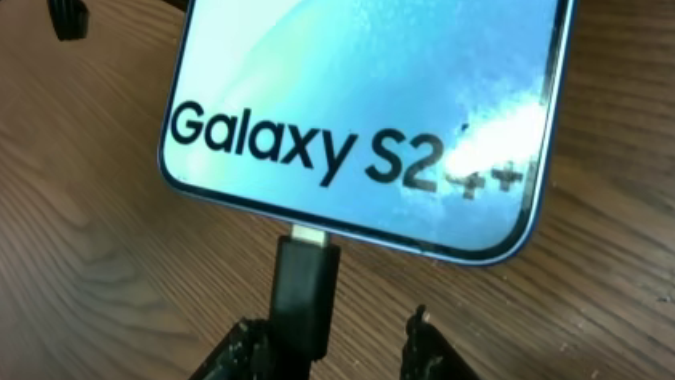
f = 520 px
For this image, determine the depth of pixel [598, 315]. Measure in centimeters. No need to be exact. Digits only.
19
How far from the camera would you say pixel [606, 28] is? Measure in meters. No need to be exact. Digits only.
0.21
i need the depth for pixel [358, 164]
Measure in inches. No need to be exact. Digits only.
3
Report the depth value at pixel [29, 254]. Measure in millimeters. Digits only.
398
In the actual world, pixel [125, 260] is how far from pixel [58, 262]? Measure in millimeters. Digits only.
74
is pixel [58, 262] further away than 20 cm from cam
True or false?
true
